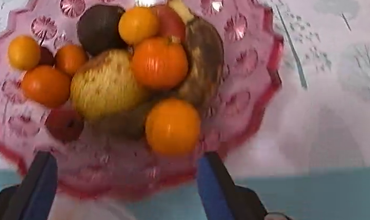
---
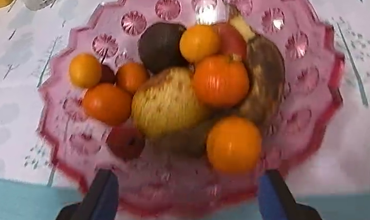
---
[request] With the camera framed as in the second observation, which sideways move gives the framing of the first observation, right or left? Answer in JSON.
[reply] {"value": "right"}
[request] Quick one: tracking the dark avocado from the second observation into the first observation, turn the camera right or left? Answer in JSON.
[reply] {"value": "left"}
